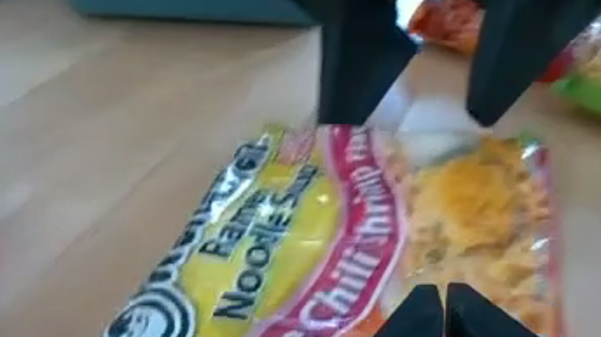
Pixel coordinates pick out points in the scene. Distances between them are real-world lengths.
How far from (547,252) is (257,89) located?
218 millimetres

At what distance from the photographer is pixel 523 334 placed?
76 mm

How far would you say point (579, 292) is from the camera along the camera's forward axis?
0.694 ft

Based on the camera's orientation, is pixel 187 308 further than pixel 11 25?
No

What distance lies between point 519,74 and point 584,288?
0.104 meters

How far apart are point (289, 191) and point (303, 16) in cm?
24.1

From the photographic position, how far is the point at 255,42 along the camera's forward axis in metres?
0.379

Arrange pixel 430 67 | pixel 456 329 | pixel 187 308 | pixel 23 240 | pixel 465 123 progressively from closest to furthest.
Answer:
pixel 456 329 < pixel 187 308 < pixel 23 240 < pixel 465 123 < pixel 430 67

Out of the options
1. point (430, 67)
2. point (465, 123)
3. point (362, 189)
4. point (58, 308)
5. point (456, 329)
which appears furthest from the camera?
point (430, 67)

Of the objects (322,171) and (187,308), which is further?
(322,171)

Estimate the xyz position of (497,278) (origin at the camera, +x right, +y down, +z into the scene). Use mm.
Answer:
(51, 28, 139)

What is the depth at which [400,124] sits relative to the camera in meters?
0.307

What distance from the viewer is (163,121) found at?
0.998ft

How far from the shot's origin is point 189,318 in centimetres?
13.1

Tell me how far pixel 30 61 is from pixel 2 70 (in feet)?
0.050

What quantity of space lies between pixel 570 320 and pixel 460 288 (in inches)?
5.13

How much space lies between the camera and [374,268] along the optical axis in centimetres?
14.3

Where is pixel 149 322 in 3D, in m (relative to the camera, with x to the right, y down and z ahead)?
(-0.033, 0.035, 0.131)

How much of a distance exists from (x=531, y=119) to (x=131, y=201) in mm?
218

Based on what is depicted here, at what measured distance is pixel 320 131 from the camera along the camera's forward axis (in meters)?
0.199

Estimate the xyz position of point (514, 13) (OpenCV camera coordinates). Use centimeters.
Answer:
(6.2, -4.5, 16.0)

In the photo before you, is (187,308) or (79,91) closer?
(187,308)

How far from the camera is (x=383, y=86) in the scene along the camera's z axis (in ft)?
0.770
